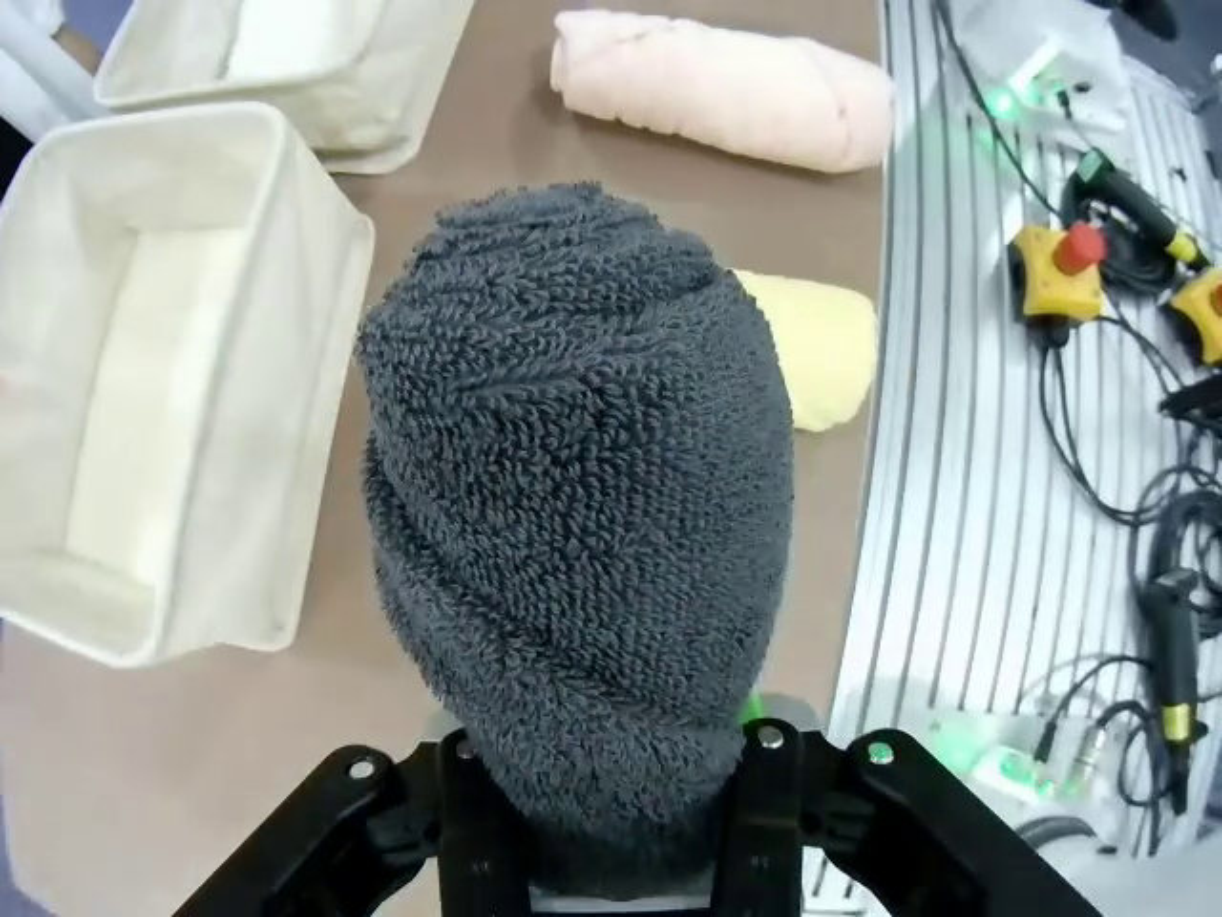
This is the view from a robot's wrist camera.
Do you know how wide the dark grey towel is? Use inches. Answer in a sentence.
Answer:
The width of the dark grey towel is 2.3 inches.
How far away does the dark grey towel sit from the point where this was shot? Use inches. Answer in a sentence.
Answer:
The depth at the dark grey towel is 3.2 inches.
